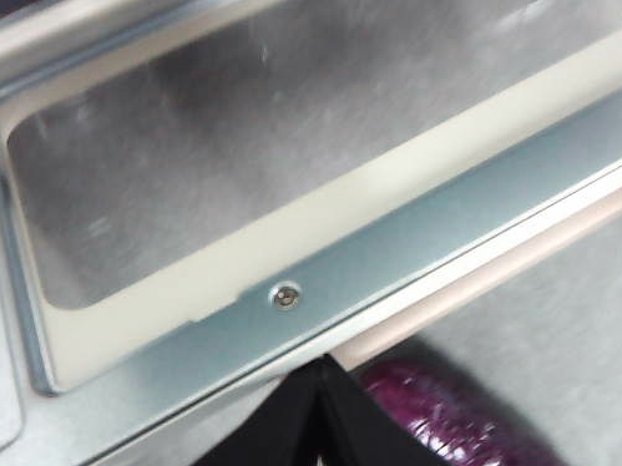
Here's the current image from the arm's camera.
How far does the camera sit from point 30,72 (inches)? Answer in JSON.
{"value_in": 9}
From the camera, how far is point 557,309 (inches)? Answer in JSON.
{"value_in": 11}
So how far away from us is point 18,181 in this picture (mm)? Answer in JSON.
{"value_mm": 216}
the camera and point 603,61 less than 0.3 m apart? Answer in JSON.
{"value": true}
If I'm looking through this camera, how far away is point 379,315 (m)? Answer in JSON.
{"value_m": 0.12}
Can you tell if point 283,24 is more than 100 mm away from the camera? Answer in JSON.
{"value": true}
